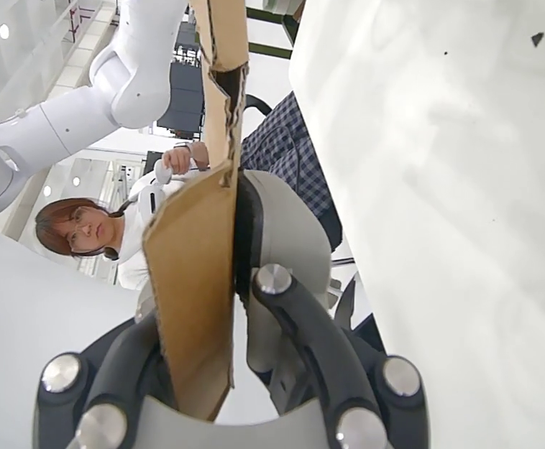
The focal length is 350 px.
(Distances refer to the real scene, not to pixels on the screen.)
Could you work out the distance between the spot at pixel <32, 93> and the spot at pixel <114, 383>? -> About 254.6 inches, straight-line.
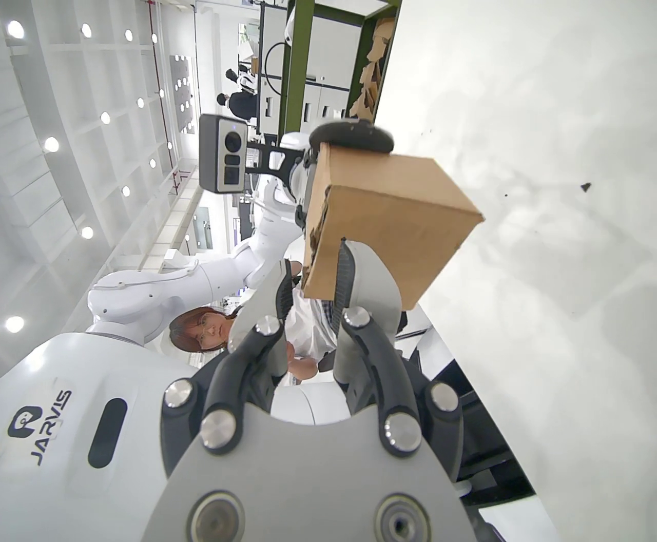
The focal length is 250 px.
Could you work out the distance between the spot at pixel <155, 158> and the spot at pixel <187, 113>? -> About 56.1 inches, straight-line.
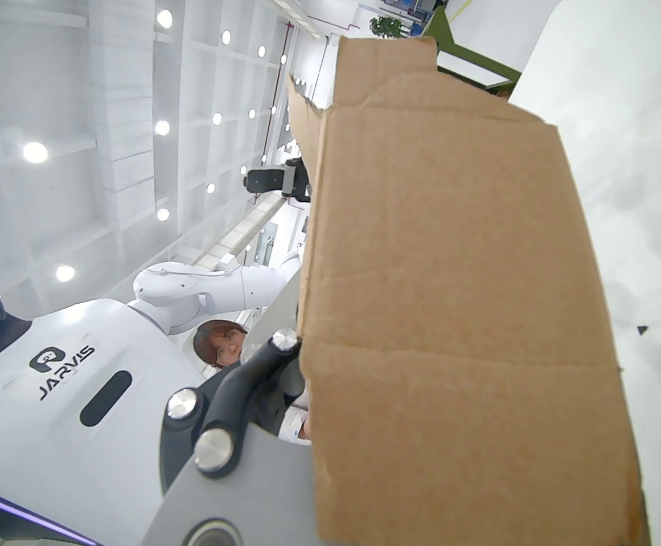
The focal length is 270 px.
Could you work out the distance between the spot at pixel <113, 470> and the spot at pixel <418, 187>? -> About 16.2 inches, straight-line.
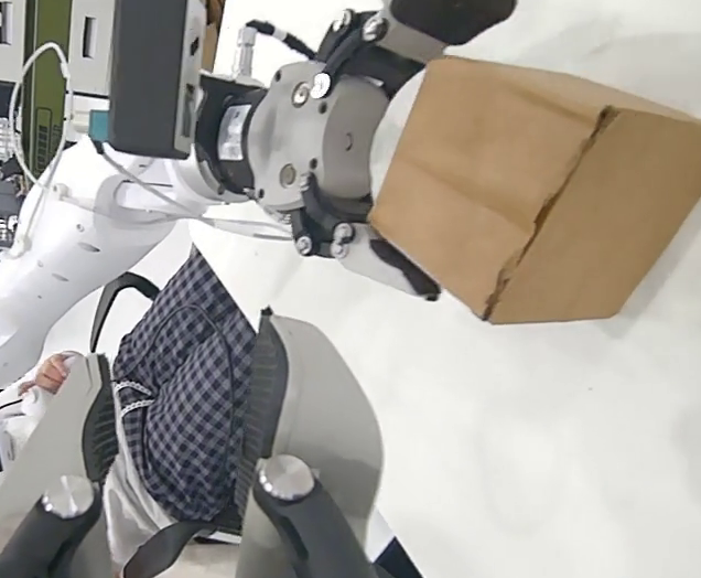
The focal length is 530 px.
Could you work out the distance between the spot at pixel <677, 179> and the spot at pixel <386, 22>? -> About 5.0 inches, straight-line.
